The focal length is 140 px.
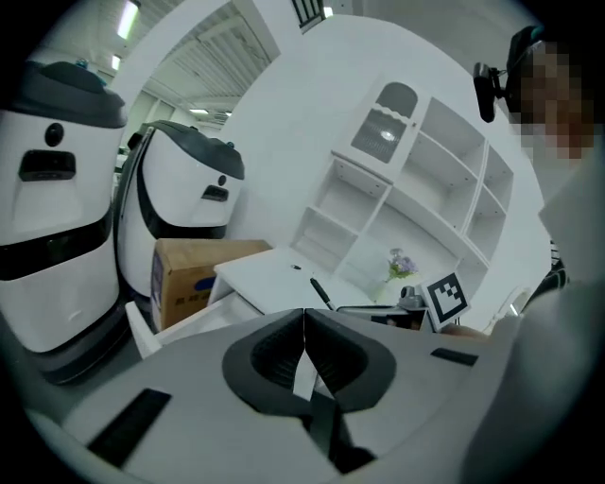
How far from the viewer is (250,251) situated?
2.224ft

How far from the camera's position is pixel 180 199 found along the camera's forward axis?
0.47 metres

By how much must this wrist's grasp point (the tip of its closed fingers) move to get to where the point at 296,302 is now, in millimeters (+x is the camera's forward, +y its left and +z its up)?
(269, 25, -115)

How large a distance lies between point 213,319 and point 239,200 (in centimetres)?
86.9

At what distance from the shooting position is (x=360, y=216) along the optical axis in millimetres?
797

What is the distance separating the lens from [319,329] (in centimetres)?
8.6

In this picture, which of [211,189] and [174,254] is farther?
[211,189]

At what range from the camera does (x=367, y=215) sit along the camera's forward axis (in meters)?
0.78

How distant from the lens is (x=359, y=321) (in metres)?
0.08

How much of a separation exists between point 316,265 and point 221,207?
0.61m

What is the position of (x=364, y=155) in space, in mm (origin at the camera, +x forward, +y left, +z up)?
(533, -267, 371)

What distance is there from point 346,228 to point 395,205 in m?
0.38

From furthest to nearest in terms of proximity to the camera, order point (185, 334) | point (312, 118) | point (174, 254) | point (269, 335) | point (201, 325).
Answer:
1. point (312, 118)
2. point (174, 254)
3. point (201, 325)
4. point (185, 334)
5. point (269, 335)

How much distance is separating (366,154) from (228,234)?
105.2 cm

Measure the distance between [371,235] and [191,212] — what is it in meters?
0.94

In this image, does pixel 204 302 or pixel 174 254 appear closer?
pixel 174 254

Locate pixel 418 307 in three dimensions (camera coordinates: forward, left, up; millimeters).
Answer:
(153, -158, -91)

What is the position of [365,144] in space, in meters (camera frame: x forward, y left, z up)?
(0.527, -0.277, 0.428)

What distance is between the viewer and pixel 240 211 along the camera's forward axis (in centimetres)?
101.0

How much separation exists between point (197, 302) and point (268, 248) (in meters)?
0.50

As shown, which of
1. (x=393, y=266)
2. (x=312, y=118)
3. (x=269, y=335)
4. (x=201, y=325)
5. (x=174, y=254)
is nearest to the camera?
(x=269, y=335)

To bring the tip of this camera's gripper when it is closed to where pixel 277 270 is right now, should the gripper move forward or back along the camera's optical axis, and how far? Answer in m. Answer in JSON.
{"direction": "forward", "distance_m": 0.377}

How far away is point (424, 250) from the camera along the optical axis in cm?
71.6

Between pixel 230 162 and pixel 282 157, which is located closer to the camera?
pixel 230 162

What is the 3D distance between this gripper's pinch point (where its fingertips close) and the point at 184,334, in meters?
0.37

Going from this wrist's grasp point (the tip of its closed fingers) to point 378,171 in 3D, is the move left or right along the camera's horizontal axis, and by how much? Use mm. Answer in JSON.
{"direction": "right", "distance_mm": 312}

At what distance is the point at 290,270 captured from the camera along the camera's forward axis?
1.776ft
